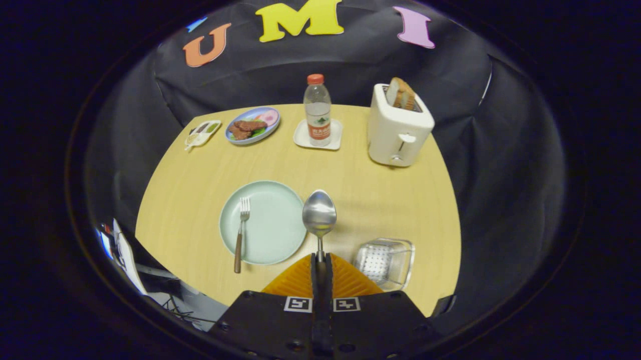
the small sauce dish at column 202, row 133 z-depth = 484mm.
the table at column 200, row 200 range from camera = 358mm.
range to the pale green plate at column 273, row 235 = 307mm.
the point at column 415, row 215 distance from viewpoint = 321mm.
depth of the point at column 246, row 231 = 309mm.
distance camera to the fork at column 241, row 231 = 289mm.
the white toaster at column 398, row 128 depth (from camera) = 281mm.
